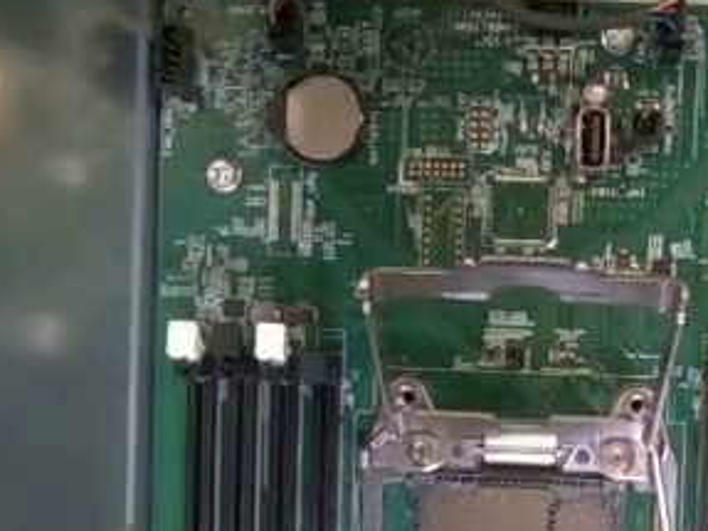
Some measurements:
the open CPU socket at pixel column 514, row 527 distance from lens ... 22.4 cm
proximity winner point column 511, row 137 vs point column 455, row 285 ... Point column 455, row 285
range the open CPU socket at pixel column 514, row 527 to point column 275, row 309 ... 7.9 cm
depth to point column 428, row 151 ... 24.1 cm
point column 428, row 151 to point column 669, row 272 dist ... 6.6 cm
distance from camera to point column 462, row 448 ... 22.8 cm
depth to point column 669, row 272 ... 22.8 cm
